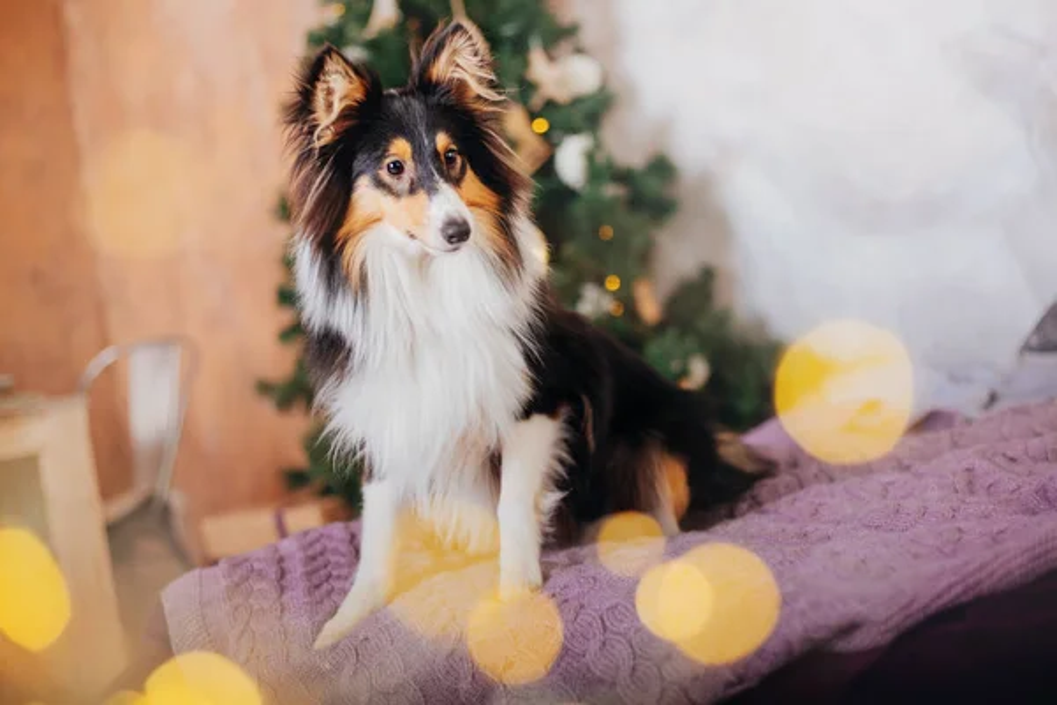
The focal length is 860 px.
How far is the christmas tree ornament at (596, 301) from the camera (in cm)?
274.2
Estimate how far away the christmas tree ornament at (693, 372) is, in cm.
274.8
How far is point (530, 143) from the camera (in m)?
2.811
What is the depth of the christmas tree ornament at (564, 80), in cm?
284.2
